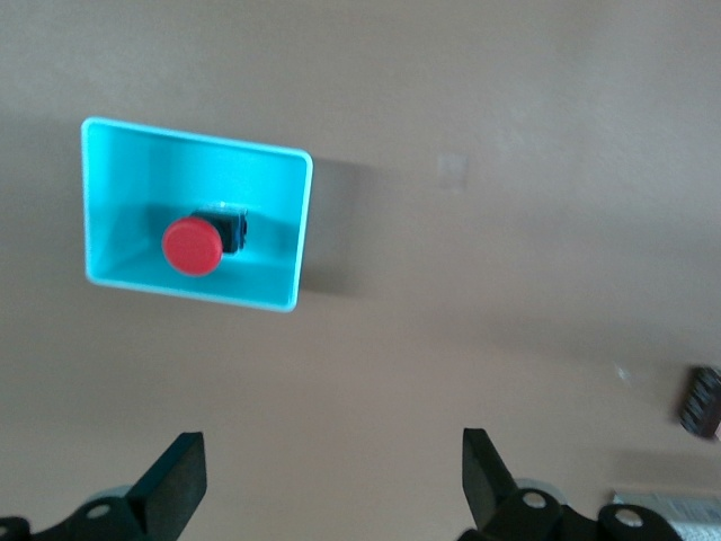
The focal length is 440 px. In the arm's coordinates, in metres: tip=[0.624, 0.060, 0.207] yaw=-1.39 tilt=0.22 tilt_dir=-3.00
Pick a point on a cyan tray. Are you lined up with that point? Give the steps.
Cyan tray: pixel (301, 225)
Where the gripper would land: (353, 271)
Gap right in the image ≈ -0.031 m
Gap up in the image ≈ 0.053 m
Image right, in the arm's axes = (cos(yaw), sin(yaw)) = (cos(-1.39), sin(-1.39)) = (0.180, -0.984)
Image up, in the arm's axes = (-sin(yaw), cos(yaw)) = (0.984, 0.180)
Move = gap right × image right + gap up × image up = -0.031 × (0.180, -0.984) + 0.053 × (0.984, 0.180) = (0.047, 0.040) m
Target = tip + move = (0.624, 0.060) + (0.047, 0.040) = (0.671, 0.100) m
Distance to move = √(0.047² + 0.040²) = 0.062 m
Lined up (within 0.02 m)? 0.062 ≥ 0.02, so no
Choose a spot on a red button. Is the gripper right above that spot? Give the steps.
Red button: pixel (189, 247)
Where the gripper would land: (353, 271)
Gap right in the image ≈ -0.103 m
Gap up in the image ≈ 0.042 m
Image right, in the arm's axes = (cos(yaw), sin(yaw)) = (cos(-1.39), sin(-1.39)) = (0.180, -0.984)
Image up, in the arm's axes = (-sin(yaw), cos(yaw)) = (0.984, 0.180)
Move = gap right × image right + gap up × image up = -0.103 × (0.180, -0.984) + 0.042 × (0.984, 0.180) = (0.023, 0.109) m
Target = tip + move = (0.624, 0.060) + (0.023, 0.109) = (0.647, 0.169) m
Distance to move = √(0.023² + 0.109²) = 0.111 m
Lined up (within 0.02 m)? 0.111 ≥ 0.02, so no
